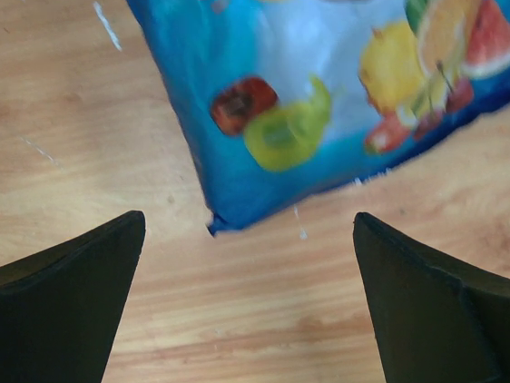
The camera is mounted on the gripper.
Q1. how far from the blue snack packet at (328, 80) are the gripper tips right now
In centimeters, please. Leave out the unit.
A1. 6.8

